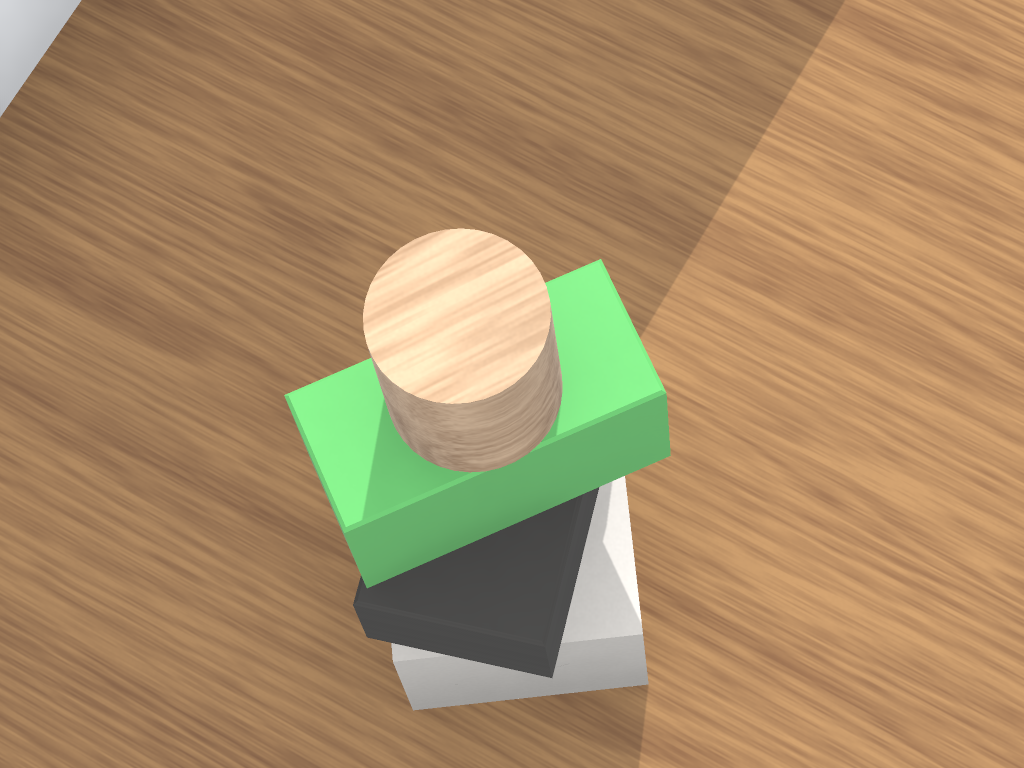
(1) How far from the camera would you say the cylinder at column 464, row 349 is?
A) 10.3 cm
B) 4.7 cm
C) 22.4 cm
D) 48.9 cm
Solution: D
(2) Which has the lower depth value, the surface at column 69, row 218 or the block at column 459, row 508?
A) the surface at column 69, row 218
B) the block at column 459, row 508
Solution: B
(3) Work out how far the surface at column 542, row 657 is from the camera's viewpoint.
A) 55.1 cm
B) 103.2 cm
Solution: A
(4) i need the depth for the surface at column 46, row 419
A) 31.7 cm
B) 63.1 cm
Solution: B
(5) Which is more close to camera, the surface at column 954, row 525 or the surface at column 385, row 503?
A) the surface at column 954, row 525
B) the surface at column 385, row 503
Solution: B
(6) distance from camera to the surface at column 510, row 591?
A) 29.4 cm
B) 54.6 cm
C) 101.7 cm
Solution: B
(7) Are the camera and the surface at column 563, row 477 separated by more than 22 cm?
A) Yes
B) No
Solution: A
